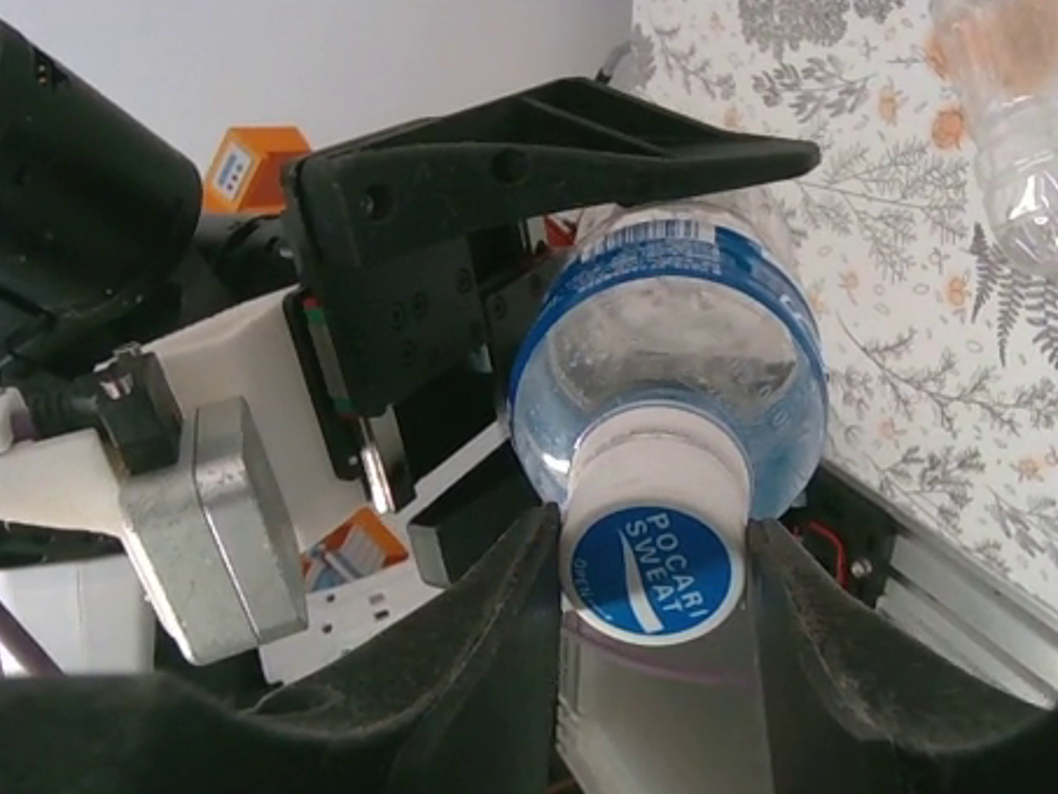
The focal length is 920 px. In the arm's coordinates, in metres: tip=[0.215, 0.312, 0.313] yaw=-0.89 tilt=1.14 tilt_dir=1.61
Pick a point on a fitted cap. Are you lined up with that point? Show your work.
Fitted cap: pixel (652, 561)
Where the gripper would land if lowered vertically: (654, 527)
Offset right in the image ≈ 0.009 m
Offset up in the image ≈ -0.001 m
Image right, in the arm's axes = (cos(yaw), sin(yaw)) = (cos(-0.89), sin(-0.89)) = (0.629, -0.777)
Image up, in the arm's axes = (-sin(yaw), cos(yaw)) = (0.777, 0.629)
Move = offset right * image right + offset up * image up = 0.009 * (0.629, -0.777) + (-0.001) * (0.777, 0.629) = (0.005, -0.008) m
Target = tip + move = (0.215, 0.312) + (0.005, -0.008) = (0.220, 0.304) m
Distance to move = sqrt(0.005^2 + (-0.008)^2) = 0.009 m
Lined up (within 0.02 m)? 0.009 < 0.02, so yes
